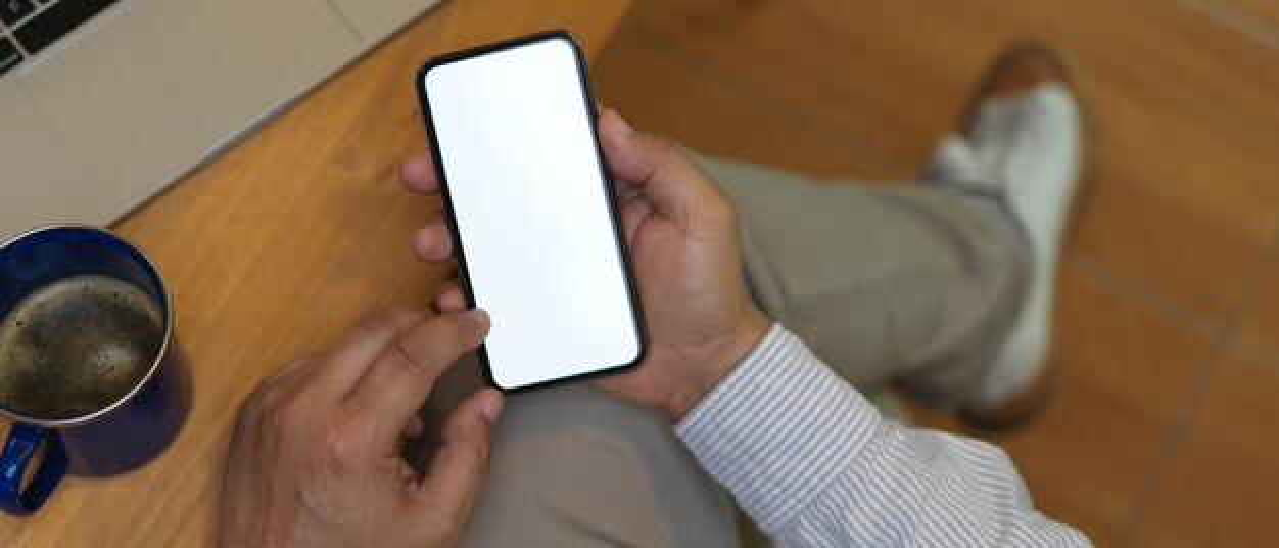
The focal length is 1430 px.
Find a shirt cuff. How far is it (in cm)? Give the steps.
Pixel: (779, 428)
Opposite edges: (726, 485), (830, 371)
Apparent span = sqrt((830 - 726)**2 + (485 - 371)**2) = 154 px
Actual span ~ 7.1 cm
Depth = focal length * actual span / apparent span = 1430 * 7.1 / 154 = 65.9 cm
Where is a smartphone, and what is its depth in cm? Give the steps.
Pixel: (532, 211)
Opposite edges: (491, 48), (573, 375)
Apparent span = sqrt((573 - 491)**2 + (375 - 48)**2) = 337 px
Actual span ~ 14.6 cm
Depth = focal length * actual span / apparent span = 1430 * 14.6 / 337 = 62.0 cm
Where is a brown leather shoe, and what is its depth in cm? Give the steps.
Pixel: (1034, 211)
Opposite edges: (1018, 424), (1038, 43)
Apparent span = sqrt((1038 - 1018)**2 + (424 - 43)**2) = 382 px
Actual span ~ 26.4 cm
Depth = focal length * actual span / apparent span = 1430 * 26.4 / 382 = 98.8 cm
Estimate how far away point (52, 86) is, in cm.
60.8
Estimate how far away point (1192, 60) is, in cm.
104.4
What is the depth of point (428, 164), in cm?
60.7
